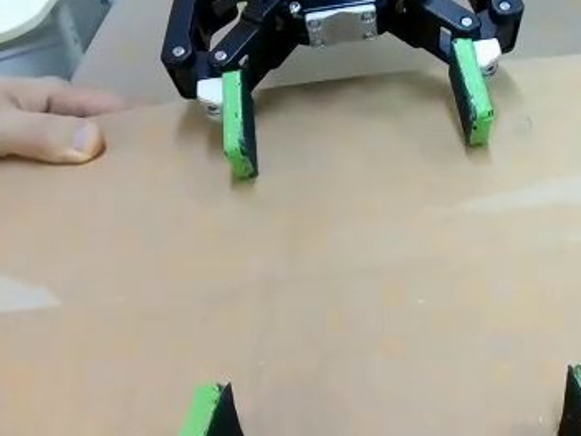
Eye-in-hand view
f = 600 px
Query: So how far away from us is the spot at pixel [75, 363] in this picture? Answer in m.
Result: 0.178
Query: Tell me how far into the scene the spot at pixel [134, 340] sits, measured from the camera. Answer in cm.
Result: 18.1
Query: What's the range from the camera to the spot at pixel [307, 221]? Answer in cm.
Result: 20.6
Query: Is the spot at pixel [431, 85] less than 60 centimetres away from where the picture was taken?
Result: yes
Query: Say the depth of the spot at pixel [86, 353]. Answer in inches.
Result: 7.1
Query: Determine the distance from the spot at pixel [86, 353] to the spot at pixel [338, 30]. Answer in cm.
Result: 16.4
